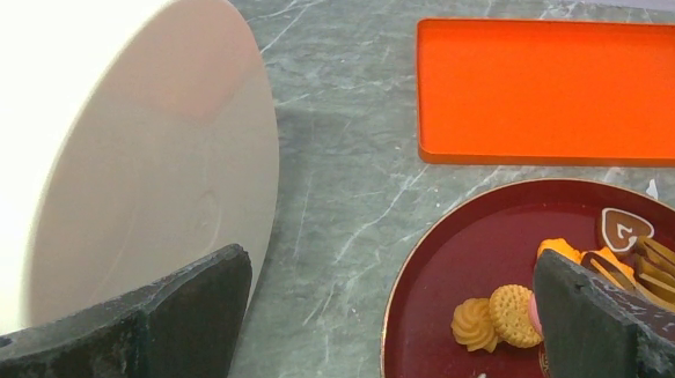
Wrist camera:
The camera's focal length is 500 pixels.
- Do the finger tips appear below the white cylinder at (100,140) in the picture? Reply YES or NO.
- YES
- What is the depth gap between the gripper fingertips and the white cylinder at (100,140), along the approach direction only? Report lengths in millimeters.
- 48 millimeters
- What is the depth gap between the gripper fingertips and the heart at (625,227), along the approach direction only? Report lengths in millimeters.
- 166 millimeters
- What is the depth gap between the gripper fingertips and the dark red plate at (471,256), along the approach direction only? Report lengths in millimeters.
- 141 millimeters
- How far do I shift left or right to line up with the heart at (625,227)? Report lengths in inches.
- 7.3 inches to the right
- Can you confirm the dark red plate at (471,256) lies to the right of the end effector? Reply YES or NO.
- YES
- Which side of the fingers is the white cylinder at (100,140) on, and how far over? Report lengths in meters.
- 0.108 meters to the left
